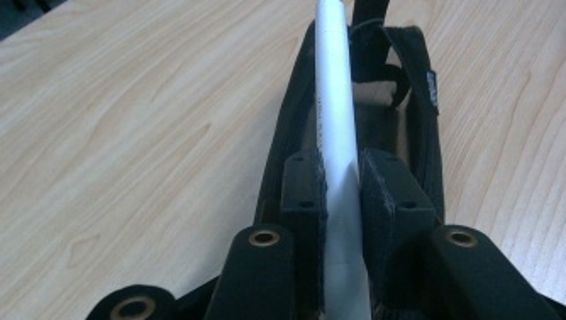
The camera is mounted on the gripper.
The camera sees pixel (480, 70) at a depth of 255 mm.
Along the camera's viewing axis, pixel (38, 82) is 276 mm out.
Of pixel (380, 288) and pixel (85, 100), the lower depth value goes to pixel (380, 288).
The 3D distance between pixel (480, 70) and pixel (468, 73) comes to 10 mm.
